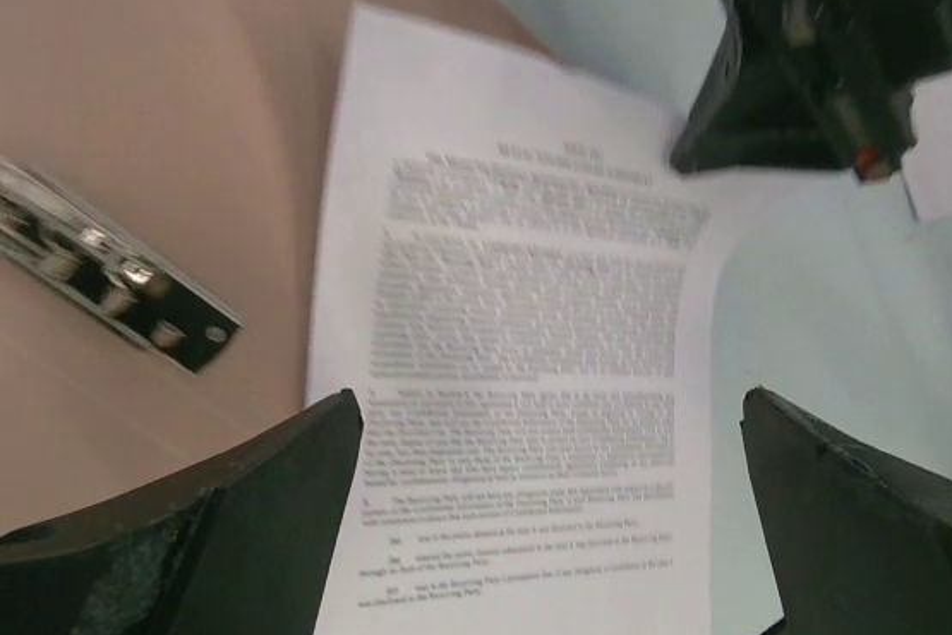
Along the tool axis, the paper seen at [520, 266] sits beyond the tool tip by 15.0 cm.
Right now, the metal clip seen at [55, 235] is 22.3 cm from the gripper tips.
Measured against the claw, the paper seen at [520, 266] lies left.
